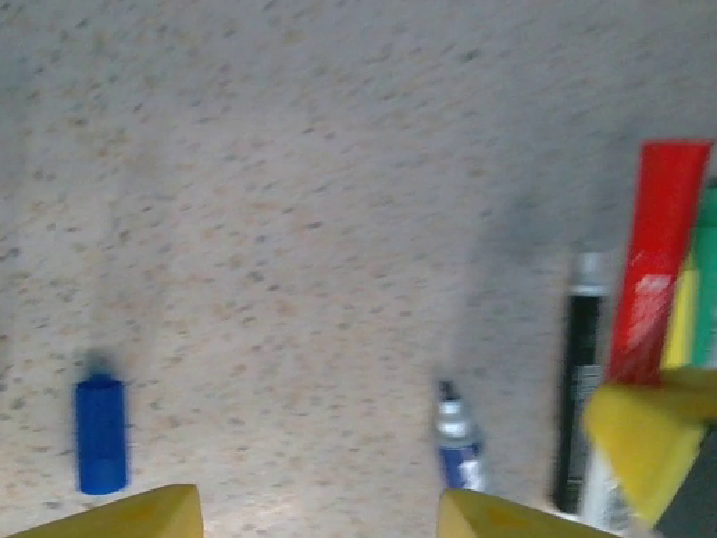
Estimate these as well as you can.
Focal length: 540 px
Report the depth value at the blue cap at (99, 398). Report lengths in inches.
6.3 inches
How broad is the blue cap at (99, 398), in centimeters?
1.4 centimeters
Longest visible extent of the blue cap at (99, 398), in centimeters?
3.6 centimeters
